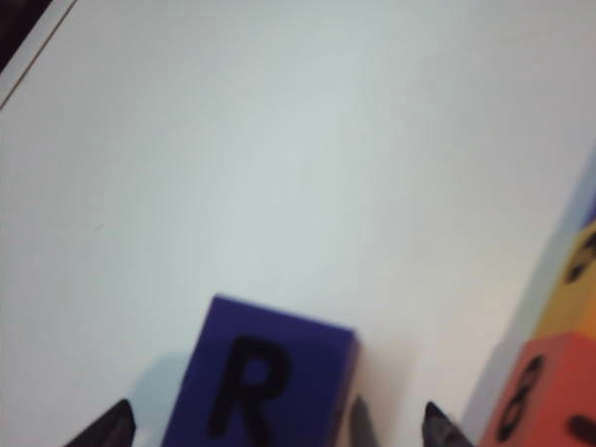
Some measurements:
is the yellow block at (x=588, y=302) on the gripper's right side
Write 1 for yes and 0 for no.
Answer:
1
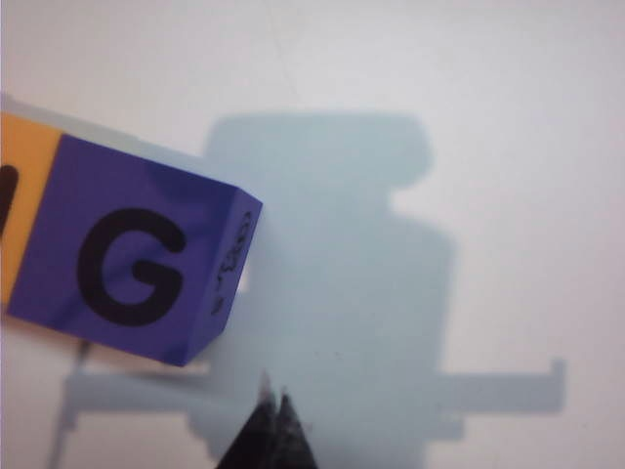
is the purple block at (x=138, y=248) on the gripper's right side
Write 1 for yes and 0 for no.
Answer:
0
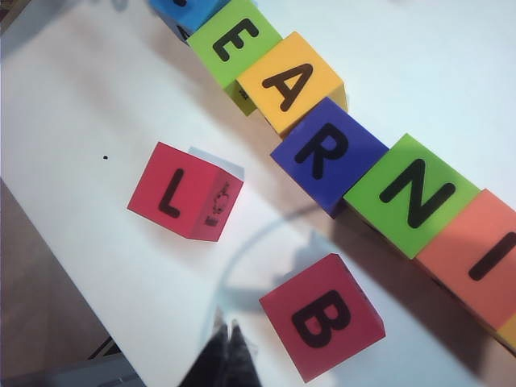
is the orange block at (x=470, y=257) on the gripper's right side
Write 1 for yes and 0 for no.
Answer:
1
